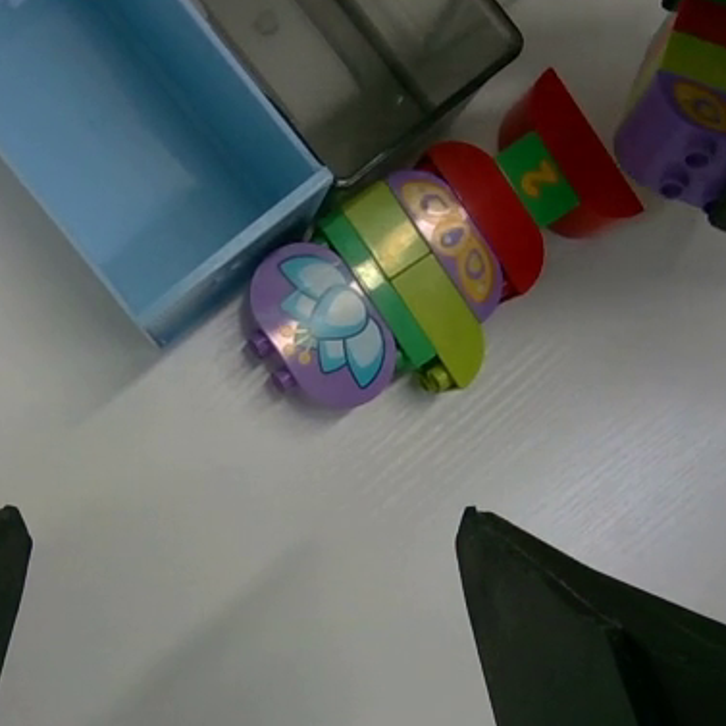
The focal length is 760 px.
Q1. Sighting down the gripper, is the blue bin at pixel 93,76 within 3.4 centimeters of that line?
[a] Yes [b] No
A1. b

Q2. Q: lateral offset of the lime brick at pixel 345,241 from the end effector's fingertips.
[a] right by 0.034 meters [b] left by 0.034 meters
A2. a

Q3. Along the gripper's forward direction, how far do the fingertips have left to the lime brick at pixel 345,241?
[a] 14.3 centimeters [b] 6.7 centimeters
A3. a

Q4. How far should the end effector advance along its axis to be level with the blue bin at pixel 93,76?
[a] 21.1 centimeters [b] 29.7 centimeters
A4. a

